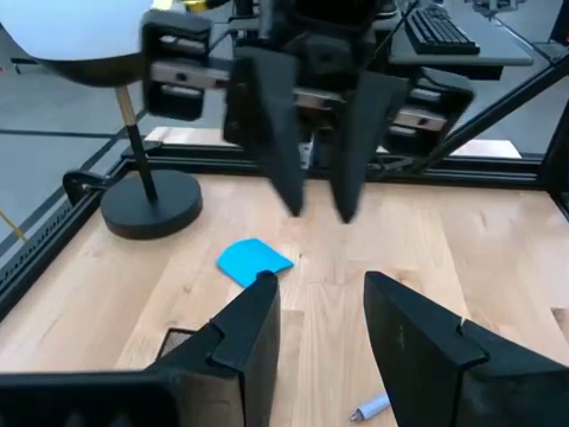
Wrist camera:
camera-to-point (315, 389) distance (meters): 0.376
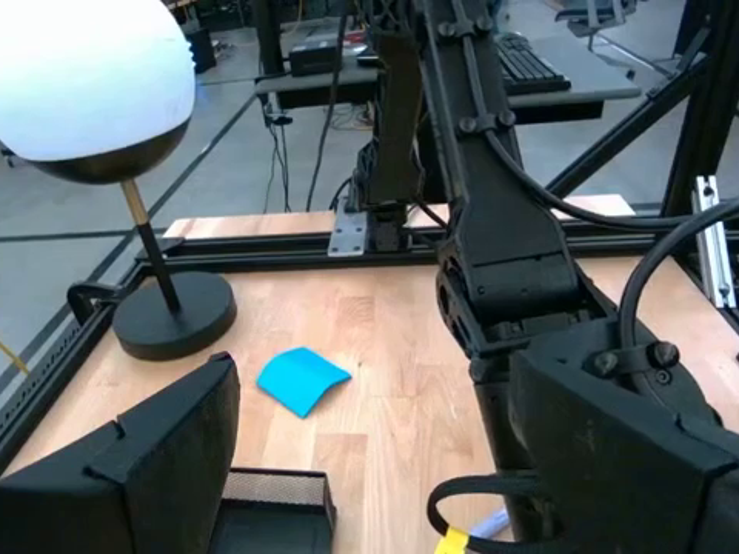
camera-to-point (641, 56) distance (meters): 4.356
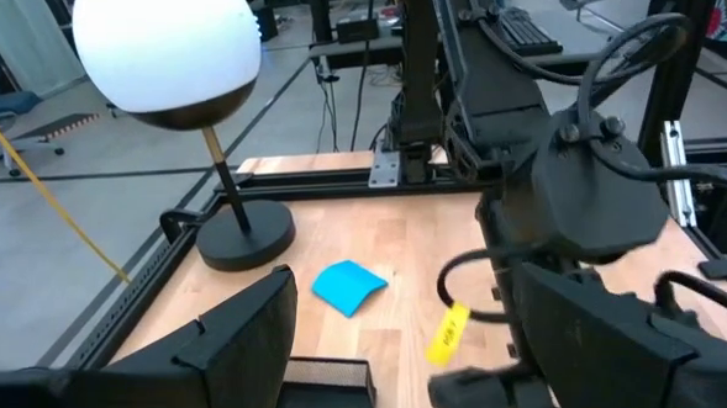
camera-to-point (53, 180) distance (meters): 3.311
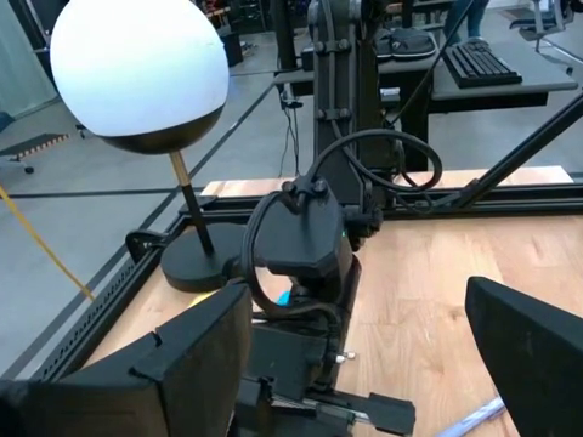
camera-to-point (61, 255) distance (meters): 2.586
